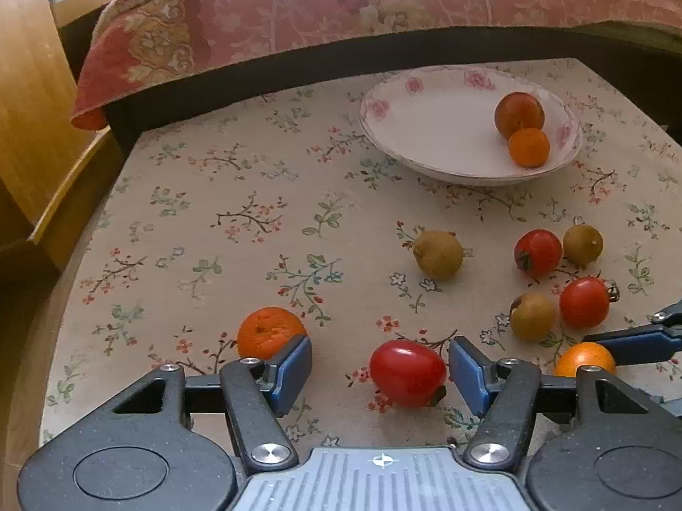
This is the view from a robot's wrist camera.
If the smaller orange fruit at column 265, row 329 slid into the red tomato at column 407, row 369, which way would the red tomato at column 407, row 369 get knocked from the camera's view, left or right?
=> right
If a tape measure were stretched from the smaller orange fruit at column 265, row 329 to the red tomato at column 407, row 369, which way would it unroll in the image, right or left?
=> right
